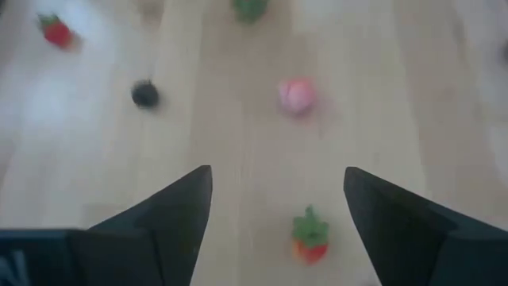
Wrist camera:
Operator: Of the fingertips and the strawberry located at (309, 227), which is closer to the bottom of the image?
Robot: the strawberry located at (309, 227)
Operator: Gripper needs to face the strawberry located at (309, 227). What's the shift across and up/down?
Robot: right by 0.029 m, down by 0.064 m
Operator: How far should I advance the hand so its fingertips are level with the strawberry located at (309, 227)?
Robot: 0.054 m
